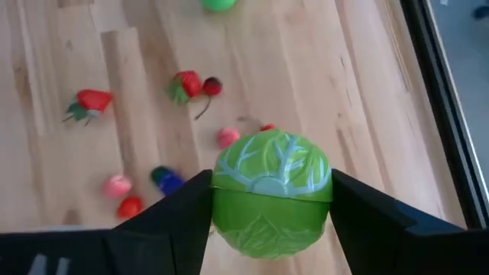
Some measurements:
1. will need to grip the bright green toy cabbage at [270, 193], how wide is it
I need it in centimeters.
about 4.4 centimeters
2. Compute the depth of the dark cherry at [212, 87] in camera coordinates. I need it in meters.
about 0.294 meters
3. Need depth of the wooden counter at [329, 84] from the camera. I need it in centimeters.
about 32.3 centimeters
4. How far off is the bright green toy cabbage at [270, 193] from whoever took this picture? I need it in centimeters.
about 8.3 centimeters
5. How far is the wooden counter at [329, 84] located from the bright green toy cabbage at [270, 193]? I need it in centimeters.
about 27.3 centimeters
